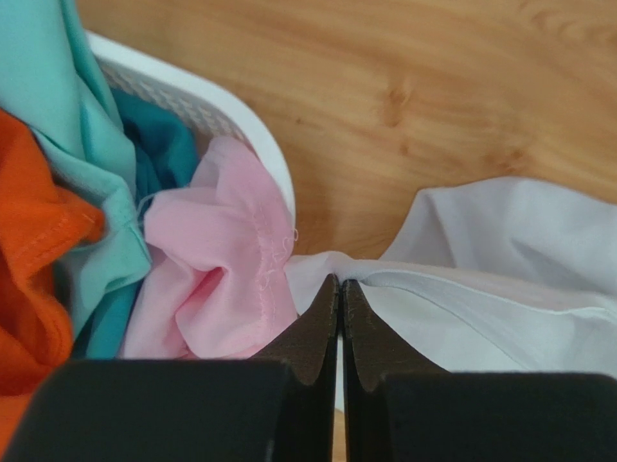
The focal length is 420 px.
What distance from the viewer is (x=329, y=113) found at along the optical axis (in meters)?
0.293

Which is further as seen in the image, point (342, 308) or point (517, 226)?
point (517, 226)

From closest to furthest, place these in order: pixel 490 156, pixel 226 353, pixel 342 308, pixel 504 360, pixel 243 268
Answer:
pixel 342 308 → pixel 243 268 → pixel 226 353 → pixel 504 360 → pixel 490 156

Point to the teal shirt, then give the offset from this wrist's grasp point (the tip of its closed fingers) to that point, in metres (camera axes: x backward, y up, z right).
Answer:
(52, 96), offset (-0.051, 0.082, -0.128)

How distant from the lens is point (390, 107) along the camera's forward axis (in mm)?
288

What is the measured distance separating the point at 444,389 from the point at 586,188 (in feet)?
1.008

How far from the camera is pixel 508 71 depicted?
0.278 m

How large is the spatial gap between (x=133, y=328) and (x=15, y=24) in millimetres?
150

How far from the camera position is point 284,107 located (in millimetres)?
297

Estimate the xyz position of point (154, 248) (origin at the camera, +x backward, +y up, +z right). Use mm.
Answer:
(-209, -9, -74)

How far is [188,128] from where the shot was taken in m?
0.283

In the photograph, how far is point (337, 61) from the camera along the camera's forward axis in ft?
0.957

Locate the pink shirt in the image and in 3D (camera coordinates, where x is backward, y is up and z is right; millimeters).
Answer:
(211, 260), at (-170, -12, -38)

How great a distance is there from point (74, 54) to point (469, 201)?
0.245 metres

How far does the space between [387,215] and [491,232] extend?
7.2cm

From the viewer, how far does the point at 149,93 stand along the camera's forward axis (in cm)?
24.7

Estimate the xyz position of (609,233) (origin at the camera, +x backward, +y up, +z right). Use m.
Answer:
(-0.268, -0.002, 0.207)

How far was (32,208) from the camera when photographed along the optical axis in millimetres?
179

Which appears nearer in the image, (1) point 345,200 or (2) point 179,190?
(2) point 179,190
